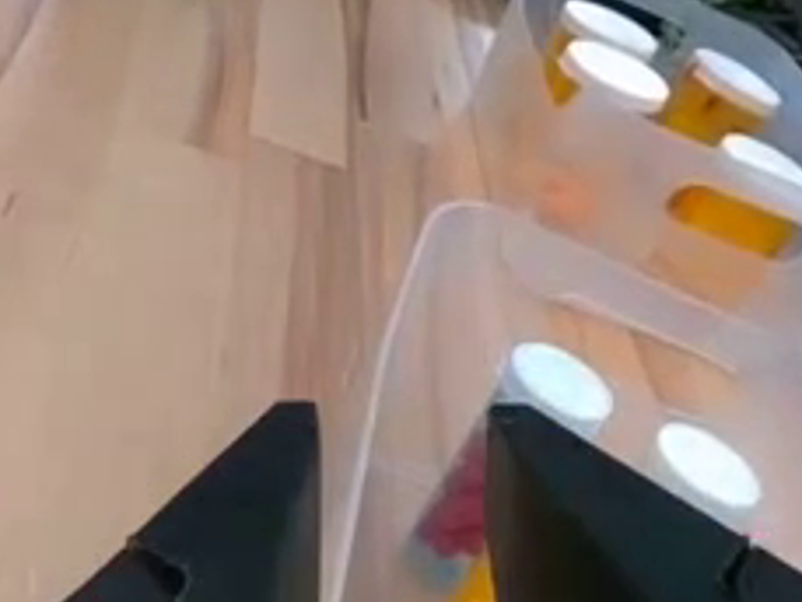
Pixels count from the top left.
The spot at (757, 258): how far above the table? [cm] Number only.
4.5
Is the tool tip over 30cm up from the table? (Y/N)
N.
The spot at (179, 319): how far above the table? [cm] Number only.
0.0
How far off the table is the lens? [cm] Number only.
20.9
